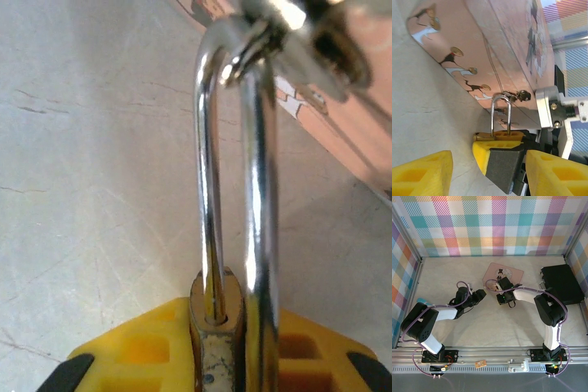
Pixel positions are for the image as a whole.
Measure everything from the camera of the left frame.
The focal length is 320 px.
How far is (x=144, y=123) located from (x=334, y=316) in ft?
0.261

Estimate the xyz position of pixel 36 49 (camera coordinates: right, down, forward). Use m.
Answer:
(-0.050, -0.046, 0.104)

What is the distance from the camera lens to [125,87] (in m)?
0.098

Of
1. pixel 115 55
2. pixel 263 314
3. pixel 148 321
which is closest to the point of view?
pixel 263 314

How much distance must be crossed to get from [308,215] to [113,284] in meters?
0.064

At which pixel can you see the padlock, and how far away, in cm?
(217, 327), 7.1 cm

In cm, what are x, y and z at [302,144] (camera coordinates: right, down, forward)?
(3.0, -1.4, 8.8)

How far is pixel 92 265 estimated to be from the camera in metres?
0.105

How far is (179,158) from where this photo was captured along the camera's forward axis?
0.096 m

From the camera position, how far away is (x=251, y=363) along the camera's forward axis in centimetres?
5.6

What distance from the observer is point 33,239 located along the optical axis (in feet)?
0.358

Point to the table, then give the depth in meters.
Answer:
(55, 164), 0.105 meters

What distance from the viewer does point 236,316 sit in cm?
7.6

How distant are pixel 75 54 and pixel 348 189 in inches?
3.60

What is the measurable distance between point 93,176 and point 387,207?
8.7 centimetres

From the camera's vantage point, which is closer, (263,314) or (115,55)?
(263,314)

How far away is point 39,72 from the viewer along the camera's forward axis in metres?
0.104

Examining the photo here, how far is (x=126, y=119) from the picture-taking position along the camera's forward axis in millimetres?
99

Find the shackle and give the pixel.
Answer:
[255,205]
